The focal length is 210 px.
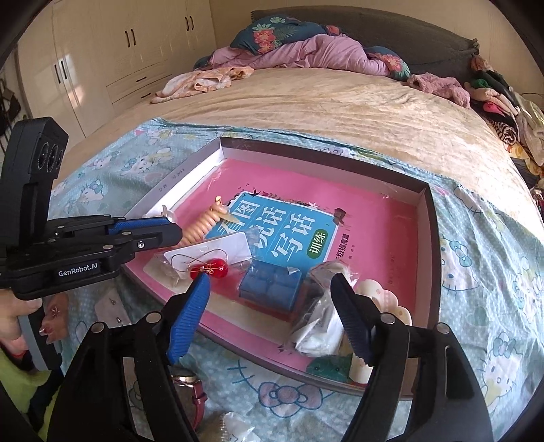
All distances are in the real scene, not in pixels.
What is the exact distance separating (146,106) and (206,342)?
1.13 meters

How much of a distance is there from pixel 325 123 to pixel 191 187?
0.30 metres

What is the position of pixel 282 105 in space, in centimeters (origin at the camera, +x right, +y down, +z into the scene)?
(3.2, -30.9, 48.5)

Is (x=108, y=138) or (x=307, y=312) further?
(x=108, y=138)

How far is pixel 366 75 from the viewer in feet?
2.95

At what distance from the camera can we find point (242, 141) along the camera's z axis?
28.7cm

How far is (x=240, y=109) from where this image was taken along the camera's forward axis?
488 millimetres

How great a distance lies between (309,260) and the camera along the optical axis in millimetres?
185

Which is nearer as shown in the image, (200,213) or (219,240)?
(219,240)

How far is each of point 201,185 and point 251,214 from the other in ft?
0.33

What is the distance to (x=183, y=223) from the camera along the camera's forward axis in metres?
0.23

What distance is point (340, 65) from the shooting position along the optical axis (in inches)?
37.55

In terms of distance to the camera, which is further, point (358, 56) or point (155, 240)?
point (358, 56)

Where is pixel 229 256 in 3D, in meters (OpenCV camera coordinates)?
(-0.034, 0.028, 0.172)

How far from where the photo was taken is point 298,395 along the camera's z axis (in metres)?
0.11

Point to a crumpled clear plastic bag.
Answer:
[320, 323]

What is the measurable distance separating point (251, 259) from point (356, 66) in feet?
4.38

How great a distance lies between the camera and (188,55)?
177.0cm
